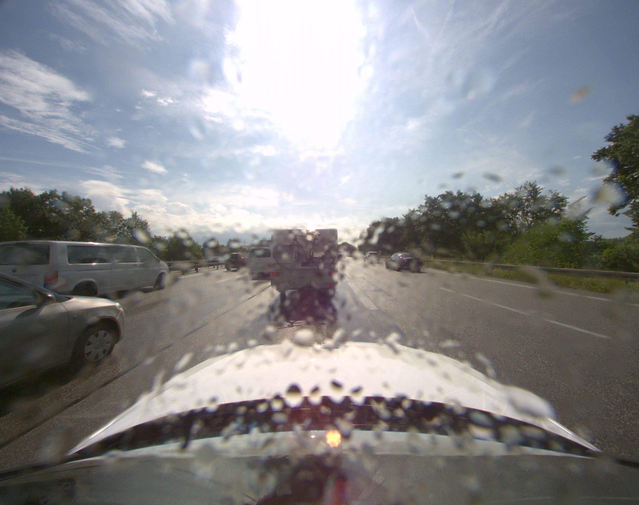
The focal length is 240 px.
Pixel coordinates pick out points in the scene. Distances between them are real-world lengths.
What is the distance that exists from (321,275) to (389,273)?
435 inches

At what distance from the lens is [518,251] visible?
15527 mm

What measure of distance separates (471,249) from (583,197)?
53.3 ft

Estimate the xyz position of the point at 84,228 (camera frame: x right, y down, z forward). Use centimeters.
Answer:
(-3501, -320, 3494)

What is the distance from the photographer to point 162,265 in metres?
10.6

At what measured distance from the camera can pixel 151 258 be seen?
1007 cm

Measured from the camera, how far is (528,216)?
3074 centimetres

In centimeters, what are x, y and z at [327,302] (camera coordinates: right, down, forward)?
(9, 162, 759)

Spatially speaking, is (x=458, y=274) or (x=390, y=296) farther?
(x=458, y=274)

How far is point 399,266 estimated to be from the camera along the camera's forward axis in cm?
1872

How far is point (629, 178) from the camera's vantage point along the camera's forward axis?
14.0 m

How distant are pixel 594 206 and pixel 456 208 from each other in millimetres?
12810

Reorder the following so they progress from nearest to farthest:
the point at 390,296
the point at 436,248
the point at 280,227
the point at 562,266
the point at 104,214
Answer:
the point at 390,296
the point at 280,227
the point at 562,266
the point at 436,248
the point at 104,214

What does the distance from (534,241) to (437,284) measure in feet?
29.2

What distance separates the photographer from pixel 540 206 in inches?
1097

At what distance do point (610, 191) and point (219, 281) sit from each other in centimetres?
2444

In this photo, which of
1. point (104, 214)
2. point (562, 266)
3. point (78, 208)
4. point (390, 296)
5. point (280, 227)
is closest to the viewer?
point (390, 296)

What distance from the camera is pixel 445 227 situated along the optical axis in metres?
28.2

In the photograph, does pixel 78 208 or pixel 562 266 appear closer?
pixel 562 266

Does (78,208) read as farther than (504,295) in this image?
Yes

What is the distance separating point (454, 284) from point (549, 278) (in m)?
4.38

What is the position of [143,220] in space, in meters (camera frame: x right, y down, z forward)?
(-36.56, -6.06, 48.43)

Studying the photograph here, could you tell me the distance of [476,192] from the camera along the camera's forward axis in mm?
28377
